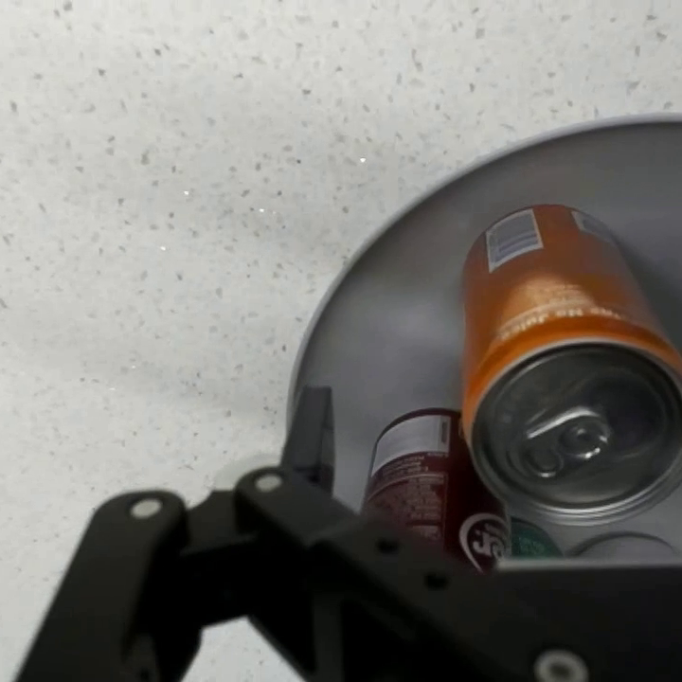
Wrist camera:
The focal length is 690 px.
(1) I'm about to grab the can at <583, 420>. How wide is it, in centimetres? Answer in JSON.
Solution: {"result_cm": 4.9}
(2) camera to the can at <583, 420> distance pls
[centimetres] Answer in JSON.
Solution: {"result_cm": 16.7}
